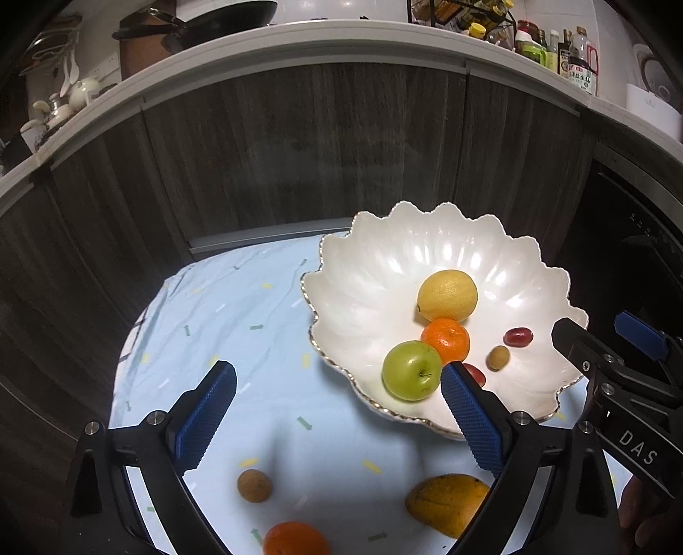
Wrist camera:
What's the depth of the blue-clothed desk at [239, 316] in this frame?
Its depth is about 28.5 cm.
What's the depth of the small brown fruit at [254, 486] in this frame?
Its depth is about 14.5 cm.
What's the depth of the scalloped white bowl at [376, 264] in this frame?
Its depth is about 30.3 cm.
What's the depth of pixel [434, 128] in this frame?
Its depth is about 38.9 cm.
What's the depth of the mango at [446, 504] in this frame?
Its depth is about 12.1 cm.
